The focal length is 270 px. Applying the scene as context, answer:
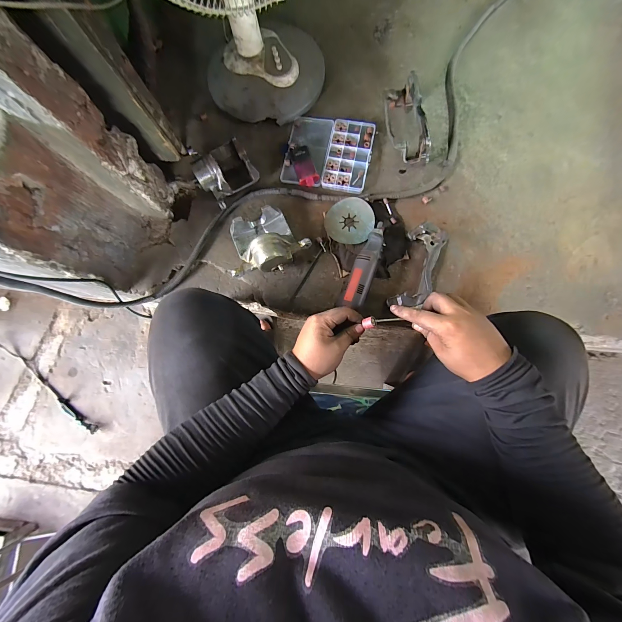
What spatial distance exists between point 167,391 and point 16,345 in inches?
35.01

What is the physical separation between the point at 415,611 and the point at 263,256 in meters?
0.504

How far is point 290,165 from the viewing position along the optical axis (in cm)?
63.8

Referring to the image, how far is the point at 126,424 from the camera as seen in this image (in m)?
0.805

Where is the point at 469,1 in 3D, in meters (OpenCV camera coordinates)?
(0.405, -0.795, 0.693)

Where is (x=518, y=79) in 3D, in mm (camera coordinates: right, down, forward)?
(504, -563, 656)

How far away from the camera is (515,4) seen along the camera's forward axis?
0.686 meters

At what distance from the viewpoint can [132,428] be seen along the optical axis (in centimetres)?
80.6

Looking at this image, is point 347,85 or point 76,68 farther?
point 347,85

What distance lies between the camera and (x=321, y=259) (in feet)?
1.989

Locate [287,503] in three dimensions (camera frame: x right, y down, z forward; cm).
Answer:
(-1.6, 13.6, 19.1)

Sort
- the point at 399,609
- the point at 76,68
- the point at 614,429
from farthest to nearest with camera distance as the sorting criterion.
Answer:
1. the point at 614,429
2. the point at 76,68
3. the point at 399,609

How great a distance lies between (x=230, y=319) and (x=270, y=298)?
22.7 cm

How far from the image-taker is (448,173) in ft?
2.027

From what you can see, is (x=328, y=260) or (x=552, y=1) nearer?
(x=328, y=260)

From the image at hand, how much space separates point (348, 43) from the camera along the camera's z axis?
69.6 cm

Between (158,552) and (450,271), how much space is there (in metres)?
0.625

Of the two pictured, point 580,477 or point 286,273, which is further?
point 286,273

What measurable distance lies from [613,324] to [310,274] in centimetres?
62.4

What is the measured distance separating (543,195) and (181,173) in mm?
847

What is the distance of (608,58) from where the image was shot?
651 millimetres

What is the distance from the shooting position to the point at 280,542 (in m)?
0.174

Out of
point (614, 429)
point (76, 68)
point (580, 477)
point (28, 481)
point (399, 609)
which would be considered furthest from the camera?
point (28, 481)
